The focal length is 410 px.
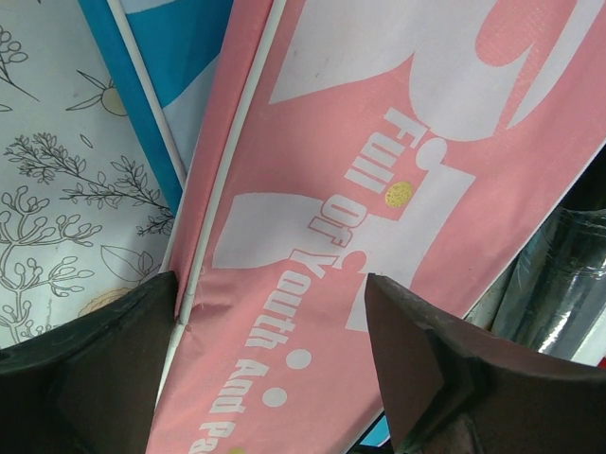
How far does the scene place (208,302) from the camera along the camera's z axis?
148mm

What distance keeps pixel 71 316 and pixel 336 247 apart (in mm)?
120

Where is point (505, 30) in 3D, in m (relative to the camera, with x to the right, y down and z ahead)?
(0.067, -0.066, 0.139)

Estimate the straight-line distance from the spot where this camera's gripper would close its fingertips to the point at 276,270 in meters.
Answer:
0.008

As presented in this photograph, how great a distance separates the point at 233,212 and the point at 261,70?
1.81 inches

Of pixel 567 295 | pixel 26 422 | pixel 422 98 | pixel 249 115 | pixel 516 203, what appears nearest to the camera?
pixel 26 422

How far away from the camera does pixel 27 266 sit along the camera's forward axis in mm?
151

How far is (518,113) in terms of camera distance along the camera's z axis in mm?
160

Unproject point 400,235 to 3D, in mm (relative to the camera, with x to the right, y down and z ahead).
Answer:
(40, 4, 173)

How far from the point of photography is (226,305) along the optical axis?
0.503 feet

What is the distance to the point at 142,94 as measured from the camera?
0.124m

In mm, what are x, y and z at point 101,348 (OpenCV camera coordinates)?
(-40, 24, 78)

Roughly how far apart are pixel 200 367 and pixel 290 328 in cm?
4.1

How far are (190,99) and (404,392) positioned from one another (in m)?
0.106

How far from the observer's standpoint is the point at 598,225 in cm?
25.7

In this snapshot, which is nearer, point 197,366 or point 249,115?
point 249,115

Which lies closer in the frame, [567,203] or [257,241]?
[257,241]

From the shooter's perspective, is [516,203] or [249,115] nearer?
[249,115]

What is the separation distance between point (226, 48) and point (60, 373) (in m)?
0.092

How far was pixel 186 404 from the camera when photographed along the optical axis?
17.1cm

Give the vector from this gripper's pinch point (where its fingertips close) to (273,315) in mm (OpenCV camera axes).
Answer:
(-2, 16, 19)

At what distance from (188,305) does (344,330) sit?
0.078m

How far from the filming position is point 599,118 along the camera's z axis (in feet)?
0.588

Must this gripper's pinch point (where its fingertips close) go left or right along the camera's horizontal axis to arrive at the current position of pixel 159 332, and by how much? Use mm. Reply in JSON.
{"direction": "left", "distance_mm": 32}

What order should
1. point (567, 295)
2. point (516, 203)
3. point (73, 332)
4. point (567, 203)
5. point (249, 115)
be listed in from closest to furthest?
point (73, 332) < point (249, 115) < point (516, 203) < point (567, 203) < point (567, 295)

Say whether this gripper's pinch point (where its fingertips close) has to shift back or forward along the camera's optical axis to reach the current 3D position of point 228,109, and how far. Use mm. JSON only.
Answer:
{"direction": "back", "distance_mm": 31}

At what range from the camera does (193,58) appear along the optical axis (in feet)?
0.404
